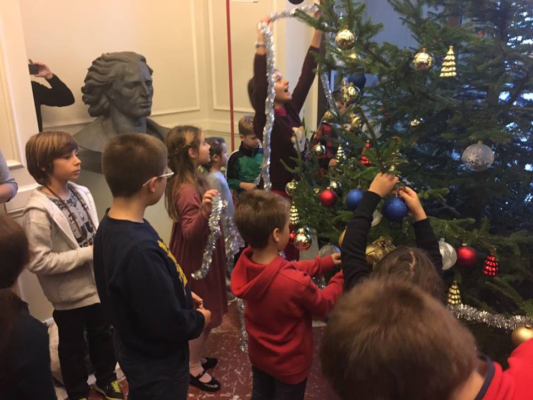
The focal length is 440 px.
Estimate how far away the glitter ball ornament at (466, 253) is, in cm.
145.8
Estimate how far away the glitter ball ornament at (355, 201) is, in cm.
151.3
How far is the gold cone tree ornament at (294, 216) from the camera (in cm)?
189.3
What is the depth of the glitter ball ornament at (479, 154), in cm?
149.4
